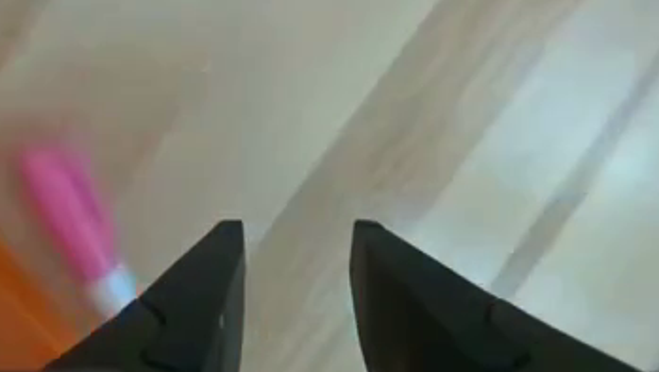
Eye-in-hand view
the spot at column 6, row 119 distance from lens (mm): 134
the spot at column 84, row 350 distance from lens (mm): 61
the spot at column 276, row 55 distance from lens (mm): 162
